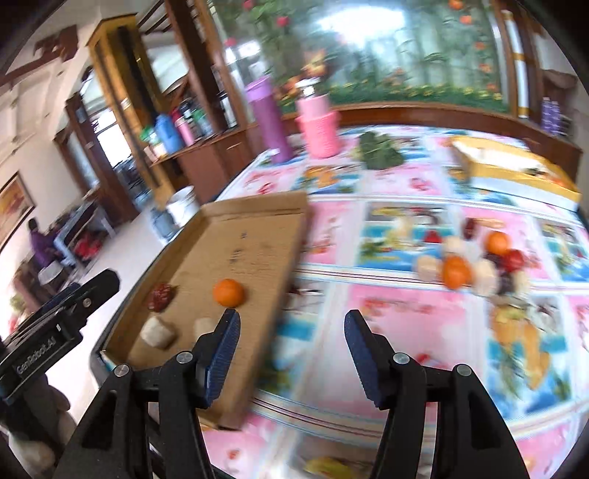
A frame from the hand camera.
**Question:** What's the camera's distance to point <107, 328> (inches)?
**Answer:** Approximately 10.4 in.

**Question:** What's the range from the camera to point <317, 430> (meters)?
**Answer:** Approximately 0.132 m.

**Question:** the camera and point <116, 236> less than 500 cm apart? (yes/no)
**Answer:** Yes.

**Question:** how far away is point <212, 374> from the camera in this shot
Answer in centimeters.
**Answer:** Approximately 7.1 cm.

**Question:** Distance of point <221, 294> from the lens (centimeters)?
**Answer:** Approximately 22.7 cm.

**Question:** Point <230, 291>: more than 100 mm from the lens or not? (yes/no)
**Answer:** Yes.

